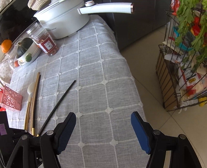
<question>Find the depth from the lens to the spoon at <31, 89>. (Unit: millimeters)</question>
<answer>270 millimeters</answer>
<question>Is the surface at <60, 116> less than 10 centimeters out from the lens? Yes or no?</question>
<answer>No</answer>
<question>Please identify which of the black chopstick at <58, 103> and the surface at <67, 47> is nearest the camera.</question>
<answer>The black chopstick at <58, 103></answer>
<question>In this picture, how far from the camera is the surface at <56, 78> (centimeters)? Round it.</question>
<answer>27 centimeters</answer>
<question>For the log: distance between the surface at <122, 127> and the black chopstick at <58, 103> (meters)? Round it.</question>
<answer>0.17 meters</answer>
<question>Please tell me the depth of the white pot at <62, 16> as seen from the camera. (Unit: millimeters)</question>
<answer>258 millimeters</answer>
